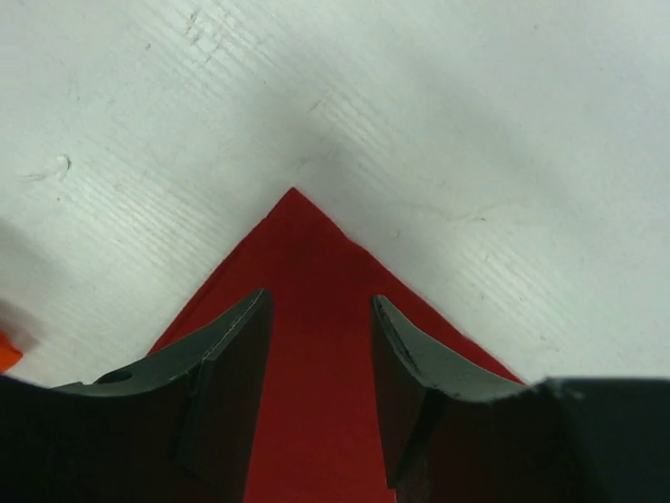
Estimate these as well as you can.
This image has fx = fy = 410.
Question: What is the Euclidean distance from the gripper fingertips to the red cloth located at (317,447) (m)? Return JSON.
Answer: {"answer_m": 0.11}

